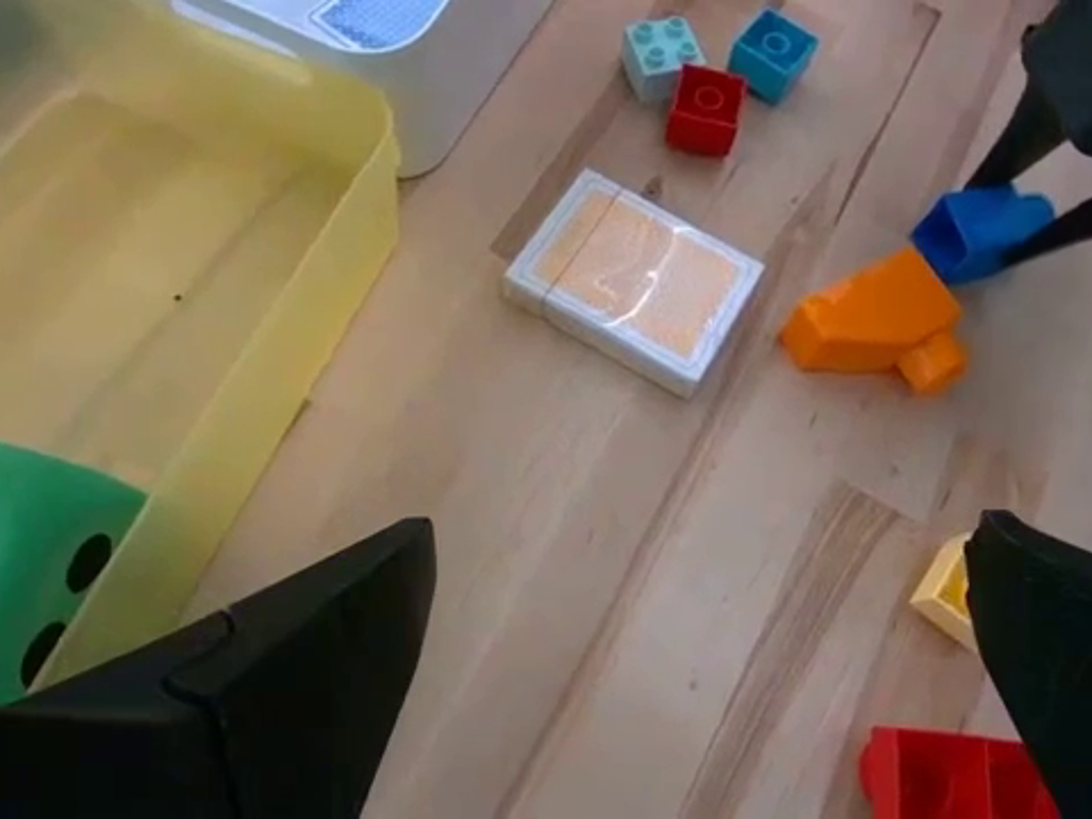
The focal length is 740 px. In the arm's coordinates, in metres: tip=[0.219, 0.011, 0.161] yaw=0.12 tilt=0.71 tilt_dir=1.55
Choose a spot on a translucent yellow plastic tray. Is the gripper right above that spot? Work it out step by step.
Translucent yellow plastic tray: pixel (146, 171)
Going straight down, the gripper lands at: (600, 632)
Error right in the image ~ -0.200 m
Error up in the image ~ 0.189 m
Image right, in the arm's axes = (cos(yaw), sin(yaw)) = (cos(0.12), sin(0.12)) = (0.993, 0.120)
Image up, in the arm's axes = (-sin(yaw), cos(yaw)) = (-0.120, 0.993)
Move = error right * image right + error up * image up = -0.200 * (0.993, 0.120) + 0.189 * (-0.120, 0.993) = (-0.221, 0.164) m
Target = tip + move = (0.219, 0.011) + (-0.221, 0.164) = (-0.002, 0.175) m
Length of the move = sqrt((-0.221)**2 + 0.164**2) = 0.275 m
Lined up (within 0.02 m)? 0.275 >= 0.02, so no
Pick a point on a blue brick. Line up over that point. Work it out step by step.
Blue brick: pixel (979, 224)
Going straight down, the gripper lands at: (600, 632)
Error right in the image ~ 0.162 m
Error up in the image ~ 0.171 m
Image right, in the arm's axes = (cos(yaw), sin(yaw)) = (cos(0.12), sin(0.12)) = (0.993, 0.120)
Image up, in the arm's axes = (-sin(yaw), cos(yaw)) = (-0.120, 0.993)
Move = error right * image right + error up * image up = 0.162 * (0.993, 0.120) + 0.171 * (-0.120, 0.993) = (0.140, 0.189) m
Target = tip + move = (0.219, 0.011) + (0.140, 0.189) = (0.359, 0.200) m
Length of the move = sqrt(0.140**2 + 0.189**2) = 0.235 m
Lined up already (within 0.02 m)? 0.235 >= 0.02, so no
